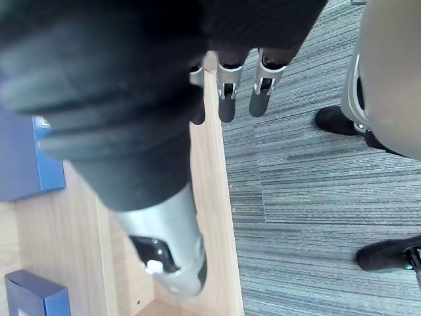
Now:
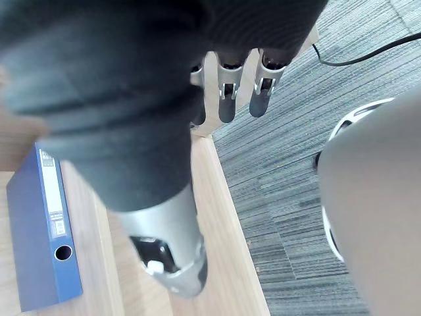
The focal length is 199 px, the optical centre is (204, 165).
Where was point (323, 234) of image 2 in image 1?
[301, 187]
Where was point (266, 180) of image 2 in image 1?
[261, 130]
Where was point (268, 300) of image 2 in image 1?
[237, 236]
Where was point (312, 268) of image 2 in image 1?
[283, 215]
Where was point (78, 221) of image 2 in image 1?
hidden
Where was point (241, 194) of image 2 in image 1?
[233, 140]
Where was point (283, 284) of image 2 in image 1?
[253, 225]
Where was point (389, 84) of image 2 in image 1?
hidden
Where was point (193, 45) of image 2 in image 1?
on the gripper
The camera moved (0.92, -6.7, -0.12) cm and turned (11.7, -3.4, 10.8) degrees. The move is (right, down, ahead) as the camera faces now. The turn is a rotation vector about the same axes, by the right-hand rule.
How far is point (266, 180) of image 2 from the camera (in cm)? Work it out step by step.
In image 1: (261, 130)
Lens distortion: small
Corrected for the turn = (261, 130) rotated by (-11.7, 3.4, -10.8) degrees = (269, 159)
Shift in y = 159 - 180 = -21 px
Pixels from centre = 159 - 165 = -6 px
Depth = (focal length · move down - pixels from centre · move ahead) / shift = (199 · (-6.7) - (-6) · (-0.12)) / (-21) = (-1333.3 - 0.72) / (-21) = -1334.02 / (-21) = 63.5 cm
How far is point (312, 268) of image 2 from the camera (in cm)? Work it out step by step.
In image 1: (283, 215)
Lens distortion: small
Corrected for the turn = (283, 215) rotated by (-11.7, 3.4, -10.8) degrees = (316, 244)
Shift in y = 244 - 268 = -24 px
Pixels from centre = 244 - 165 = 79 px
Depth = (focal length · move down - pixels from centre · move ahead) / shift = (199 · (-6.7) - 79 · (-0.12)) / (-24) = (-1333.3 - (-9.48)) / (-24) = -1323.82 / (-24) = 55.2 cm
